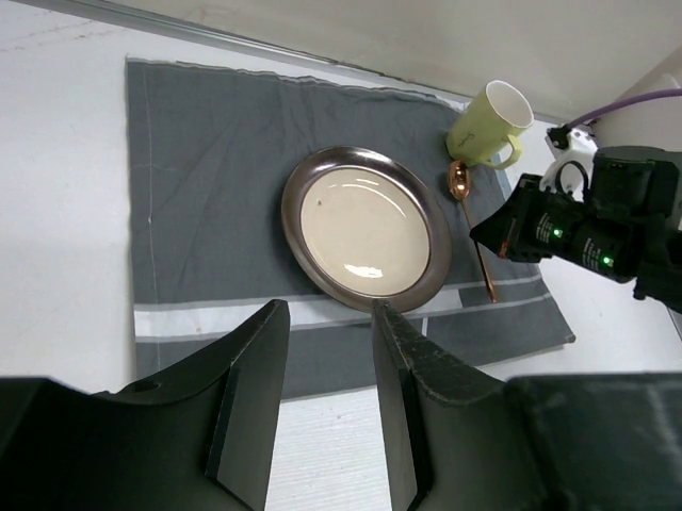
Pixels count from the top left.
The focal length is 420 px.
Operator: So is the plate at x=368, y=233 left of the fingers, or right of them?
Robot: right
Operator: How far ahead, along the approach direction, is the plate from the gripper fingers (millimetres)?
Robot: 265 mm
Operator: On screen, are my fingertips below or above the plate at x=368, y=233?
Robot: below
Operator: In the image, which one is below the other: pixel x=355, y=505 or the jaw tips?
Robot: pixel x=355, y=505
